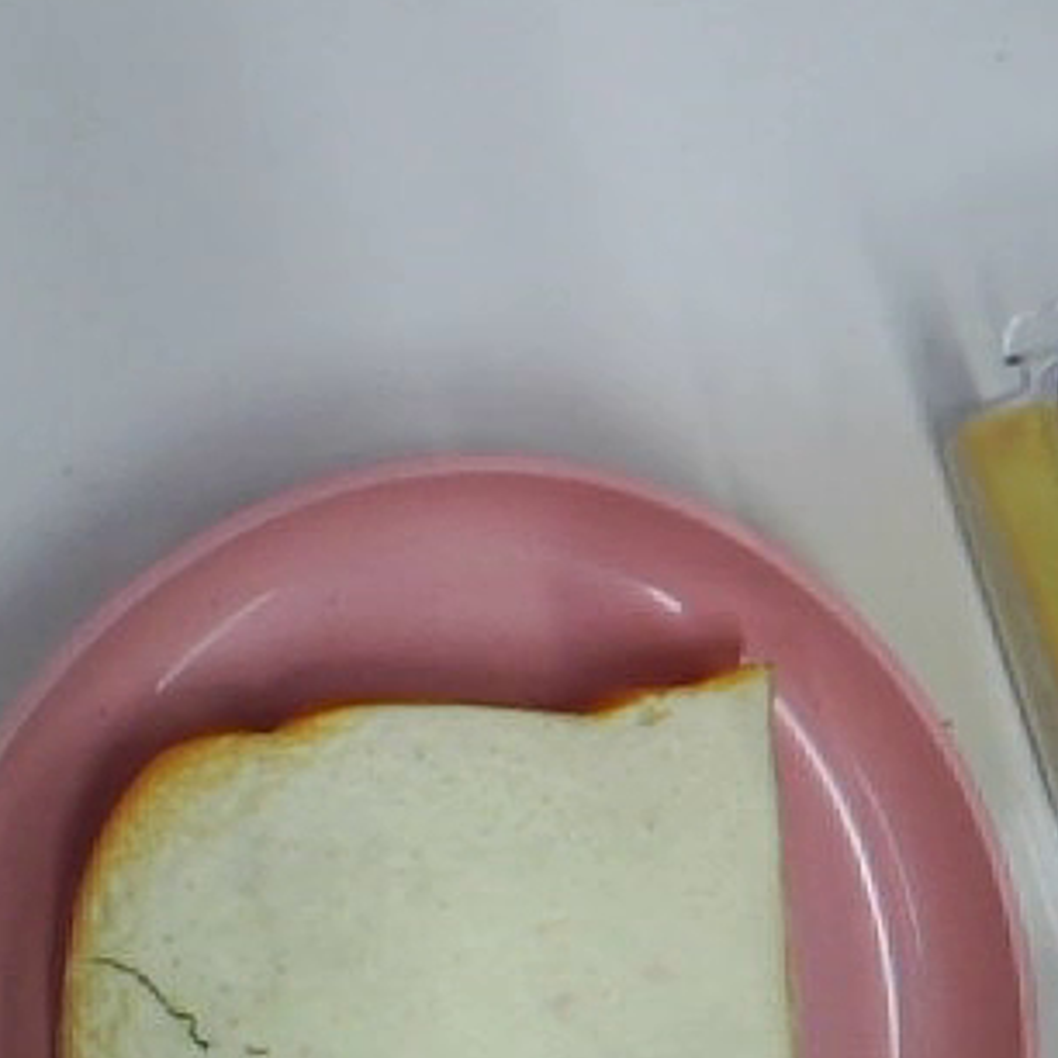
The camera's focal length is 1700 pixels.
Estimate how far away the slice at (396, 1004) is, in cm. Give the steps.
Actual size ≈ 12.9 cm
Edges: (65, 1030), (786, 975)
Size in the image = √((786 - 65)² + (1030 - 975)²) = 723 px
Distance = focal length · actual size / size in the image = 1700 · 12.9 / 723 = 30.3 cm
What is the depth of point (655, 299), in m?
0.362
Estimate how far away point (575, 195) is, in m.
0.359
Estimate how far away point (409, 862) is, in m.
0.302
